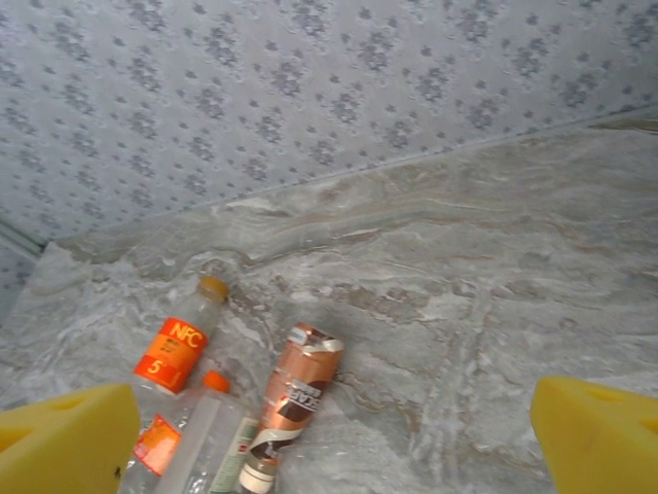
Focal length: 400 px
Tell me how far it is between the surface at (388,412) and the surface at (468,48). Give it in metres. Just the number.
0.42

Work out how far the surface at (549,46) is from the surface at (561,470). Give it in metres. Just the number.
0.51

the depth at the surface at (388,412) in metres? Just the number.
0.40

How far into the scene is the surface at (402,178), counting from the camera in metres? Just the number.
0.57

In this picture, how far from the camera is the surface at (522,323) in metres? Just the number.
0.40

Tell me the distance between the surface at (522,323) and the surface at (402,178). Give it in metres. Just the number.
0.26

So which is further, the surface at (109,133) or the surface at (561,470)?
surface at (109,133)

